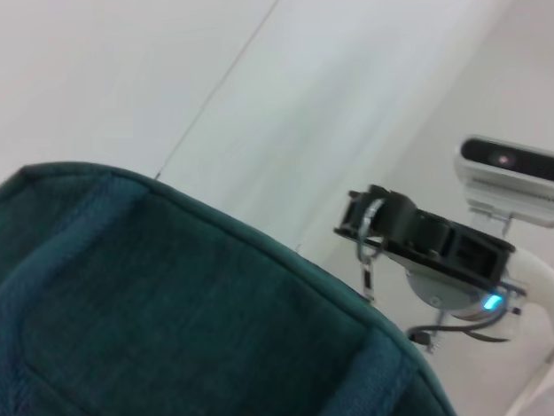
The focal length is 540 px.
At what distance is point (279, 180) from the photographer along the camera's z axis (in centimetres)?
99.6

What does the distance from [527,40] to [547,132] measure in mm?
272

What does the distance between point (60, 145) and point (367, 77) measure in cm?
67.9

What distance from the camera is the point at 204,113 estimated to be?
0.67 metres

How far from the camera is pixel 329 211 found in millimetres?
1396

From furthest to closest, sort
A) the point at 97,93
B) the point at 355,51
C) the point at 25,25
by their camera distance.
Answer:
the point at 355,51
the point at 97,93
the point at 25,25

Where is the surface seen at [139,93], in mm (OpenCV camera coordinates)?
(-141, -118, 556)

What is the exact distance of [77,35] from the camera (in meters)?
0.46

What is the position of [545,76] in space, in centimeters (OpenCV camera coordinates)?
(75.7, -37.1, 155.0)

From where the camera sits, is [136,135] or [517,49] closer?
[136,135]

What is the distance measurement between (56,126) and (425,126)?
1334 mm

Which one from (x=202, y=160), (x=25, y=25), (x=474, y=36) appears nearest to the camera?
(x=25, y=25)

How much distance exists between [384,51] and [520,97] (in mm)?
727

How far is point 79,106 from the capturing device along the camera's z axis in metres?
0.50

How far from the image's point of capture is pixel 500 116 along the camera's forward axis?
1584 mm

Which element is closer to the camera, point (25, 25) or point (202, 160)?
point (25, 25)

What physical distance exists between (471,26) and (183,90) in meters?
1.07

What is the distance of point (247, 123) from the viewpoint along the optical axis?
2.536 feet

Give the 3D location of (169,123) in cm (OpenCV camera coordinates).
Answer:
(-12.4, -9.8, 62.5)

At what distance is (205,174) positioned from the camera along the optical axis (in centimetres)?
75.9

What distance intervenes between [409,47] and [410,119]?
392 millimetres

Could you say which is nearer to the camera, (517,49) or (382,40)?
(382,40)

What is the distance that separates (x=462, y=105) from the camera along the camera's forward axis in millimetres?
1617
